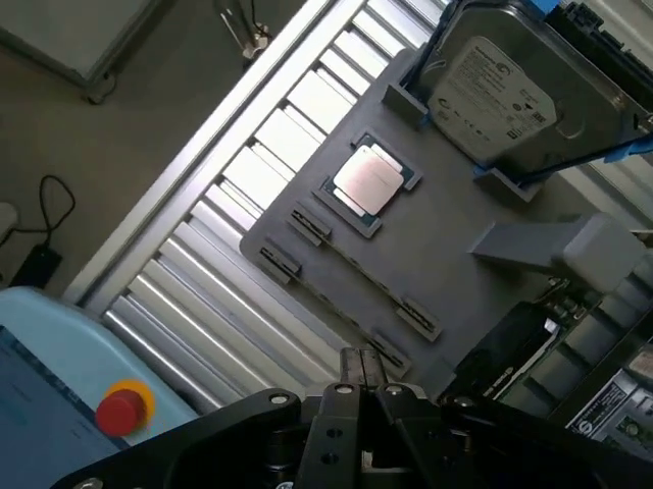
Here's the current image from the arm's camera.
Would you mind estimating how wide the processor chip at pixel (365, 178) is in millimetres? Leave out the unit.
43

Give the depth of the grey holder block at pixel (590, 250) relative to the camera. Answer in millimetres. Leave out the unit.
176

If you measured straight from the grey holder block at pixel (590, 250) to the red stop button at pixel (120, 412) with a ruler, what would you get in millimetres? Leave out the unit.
295

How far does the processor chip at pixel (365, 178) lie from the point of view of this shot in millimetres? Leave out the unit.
300

